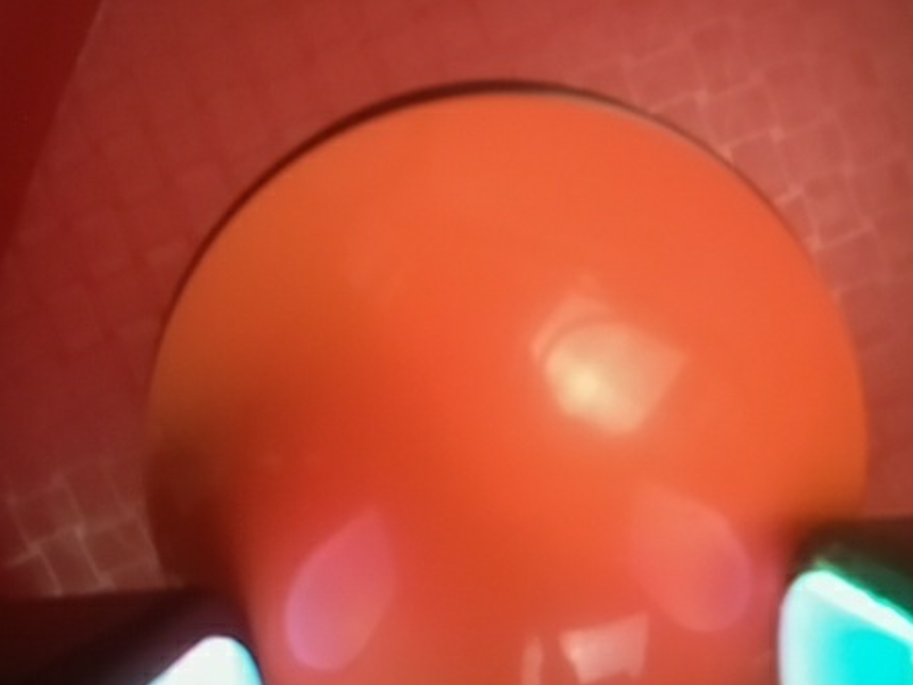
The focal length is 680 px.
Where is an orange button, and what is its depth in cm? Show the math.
Pixel: (515, 441)
Edge pixels: (191, 271), (772, 604)
Span in the image = sqrt((772 - 191)^2 + (604 - 271)^2) = 670 px
Actual span: about 6.2 cm
Depth = focal length * actual span / span in the image = 680 * 6.2 / 670 = 6.3 cm
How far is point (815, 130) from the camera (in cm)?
9.3
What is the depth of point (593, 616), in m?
0.062
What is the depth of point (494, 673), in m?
0.063
